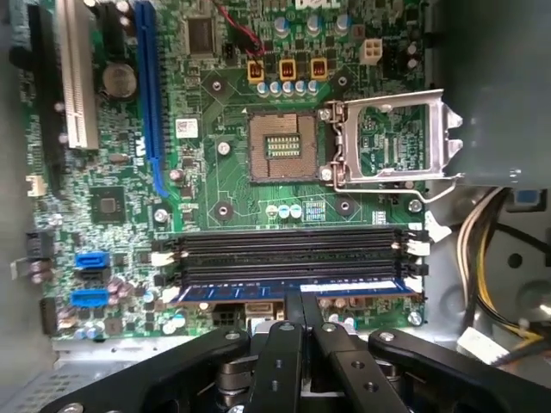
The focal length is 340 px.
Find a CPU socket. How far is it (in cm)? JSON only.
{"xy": [283, 146], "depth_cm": 20.6}
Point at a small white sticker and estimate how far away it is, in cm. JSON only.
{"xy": [187, 128], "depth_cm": 20.6}
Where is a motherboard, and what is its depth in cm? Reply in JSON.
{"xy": [233, 184], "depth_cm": 20.9}
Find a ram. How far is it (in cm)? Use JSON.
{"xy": [259, 292], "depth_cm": 19.7}
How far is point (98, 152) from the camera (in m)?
0.21
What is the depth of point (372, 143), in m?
0.21
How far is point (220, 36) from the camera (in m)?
0.20
